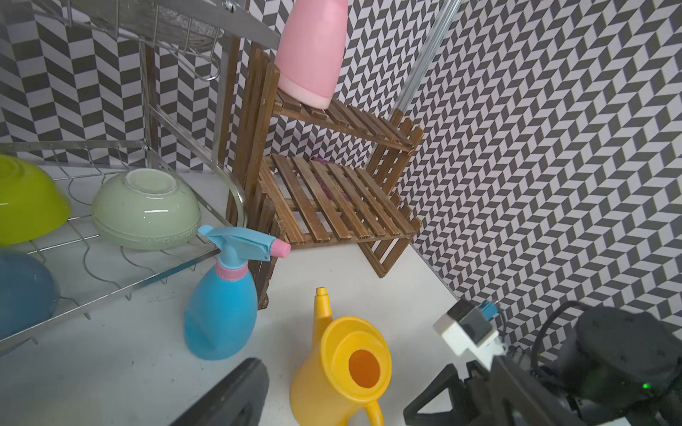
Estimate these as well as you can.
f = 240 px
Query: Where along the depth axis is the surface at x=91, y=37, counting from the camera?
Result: 34.7 centimeters.
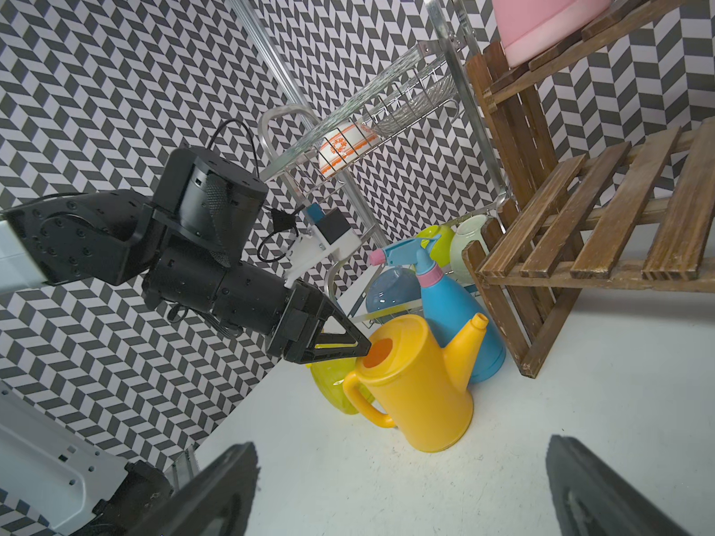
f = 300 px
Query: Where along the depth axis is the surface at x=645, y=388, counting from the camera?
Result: 24.9 centimeters.
